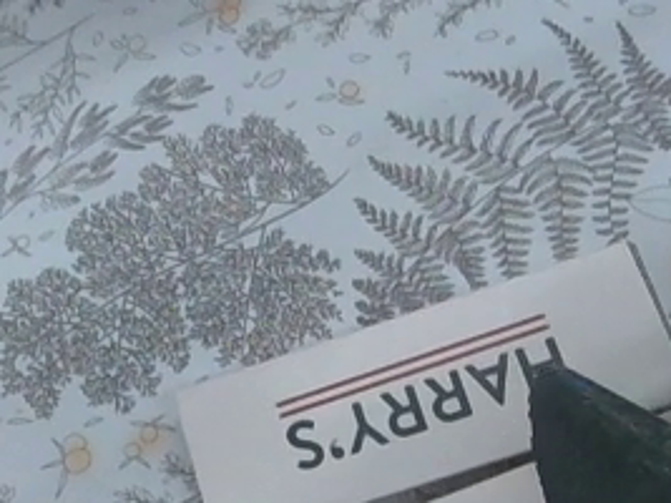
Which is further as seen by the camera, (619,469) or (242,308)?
(242,308)

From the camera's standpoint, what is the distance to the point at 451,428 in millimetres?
331

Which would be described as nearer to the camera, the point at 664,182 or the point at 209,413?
the point at 209,413

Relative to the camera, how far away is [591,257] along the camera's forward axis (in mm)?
341

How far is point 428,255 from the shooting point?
38.2cm

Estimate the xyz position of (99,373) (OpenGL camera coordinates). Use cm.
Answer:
(-9.4, -4.8, -38.4)

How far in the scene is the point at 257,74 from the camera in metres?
0.408

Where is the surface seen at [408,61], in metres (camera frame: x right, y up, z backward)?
(0.029, 0.076, -0.403)

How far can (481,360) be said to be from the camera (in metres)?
0.336

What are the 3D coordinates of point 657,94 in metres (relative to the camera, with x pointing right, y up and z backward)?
(0.122, 0.060, -0.389)

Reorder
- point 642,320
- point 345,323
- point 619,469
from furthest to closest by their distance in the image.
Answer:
point 345,323, point 642,320, point 619,469

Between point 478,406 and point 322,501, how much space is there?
0.200 ft

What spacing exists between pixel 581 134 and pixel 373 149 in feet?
0.262

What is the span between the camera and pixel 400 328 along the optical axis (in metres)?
0.341

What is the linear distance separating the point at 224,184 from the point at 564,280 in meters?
0.140

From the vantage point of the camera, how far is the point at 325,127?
39.9cm

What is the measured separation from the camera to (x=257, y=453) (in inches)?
13.21

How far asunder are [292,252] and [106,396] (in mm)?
92

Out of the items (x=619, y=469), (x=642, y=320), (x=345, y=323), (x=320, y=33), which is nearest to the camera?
(x=619, y=469)

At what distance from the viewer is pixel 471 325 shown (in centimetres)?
33.9

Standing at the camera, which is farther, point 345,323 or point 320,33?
point 320,33

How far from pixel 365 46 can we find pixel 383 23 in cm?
1.2

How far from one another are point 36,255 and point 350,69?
150mm
